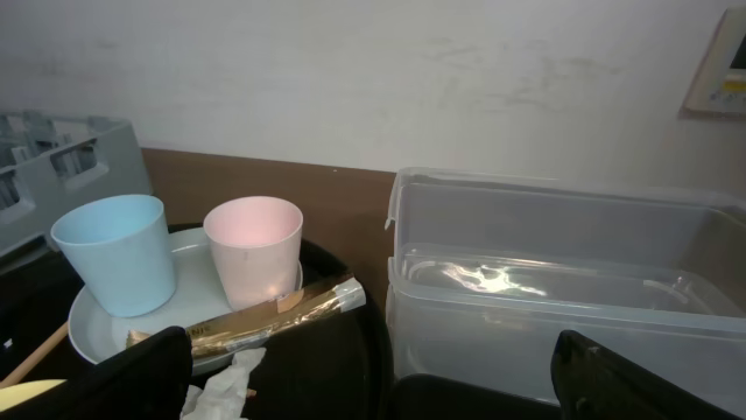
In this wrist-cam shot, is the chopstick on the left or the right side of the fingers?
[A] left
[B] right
A
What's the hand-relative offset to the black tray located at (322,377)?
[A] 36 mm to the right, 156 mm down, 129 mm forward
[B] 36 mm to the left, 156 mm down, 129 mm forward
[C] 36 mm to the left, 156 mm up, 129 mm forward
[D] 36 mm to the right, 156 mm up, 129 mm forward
B
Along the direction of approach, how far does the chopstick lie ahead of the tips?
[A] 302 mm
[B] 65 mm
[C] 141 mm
C
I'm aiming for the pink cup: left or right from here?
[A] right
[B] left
B
